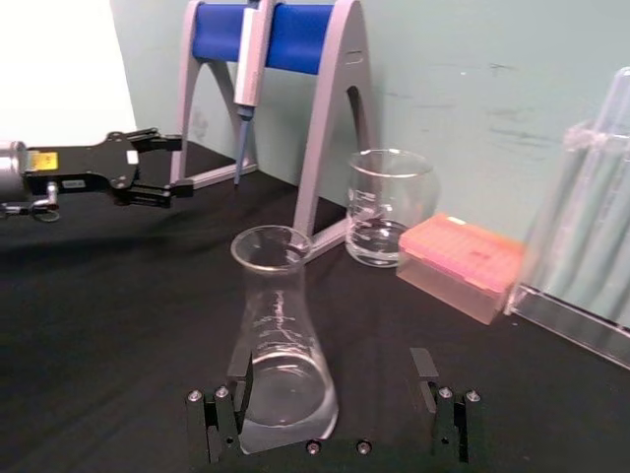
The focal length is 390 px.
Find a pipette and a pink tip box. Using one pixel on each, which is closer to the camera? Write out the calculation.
Pipette: at (261, 27), depth ≈ 42.2 cm
Pink tip box: at (463, 263), depth ≈ 37.6 cm
Comparison: 37.6 < 42.2
Answer: pink tip box
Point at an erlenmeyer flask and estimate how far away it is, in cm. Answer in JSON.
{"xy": [261, 251], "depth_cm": 22.6}
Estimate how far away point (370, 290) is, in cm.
41.8
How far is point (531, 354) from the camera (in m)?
0.342
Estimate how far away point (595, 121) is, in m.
0.328
